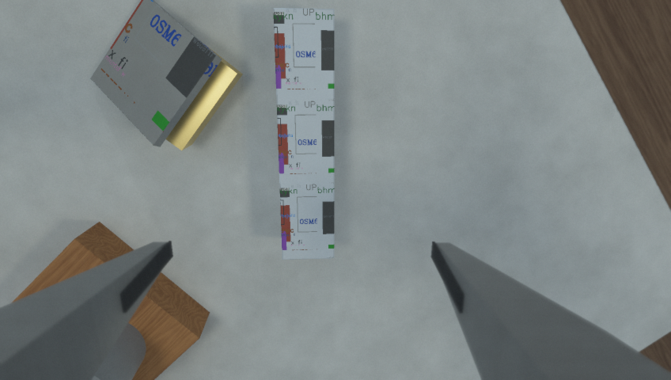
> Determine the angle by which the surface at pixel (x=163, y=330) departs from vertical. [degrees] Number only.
90
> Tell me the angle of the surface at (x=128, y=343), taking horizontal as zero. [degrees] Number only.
90
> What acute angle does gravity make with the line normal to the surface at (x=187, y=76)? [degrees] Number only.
31
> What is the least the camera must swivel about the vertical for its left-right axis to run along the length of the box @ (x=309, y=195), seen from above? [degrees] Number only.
90
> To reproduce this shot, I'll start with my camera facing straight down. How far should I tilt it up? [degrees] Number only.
16
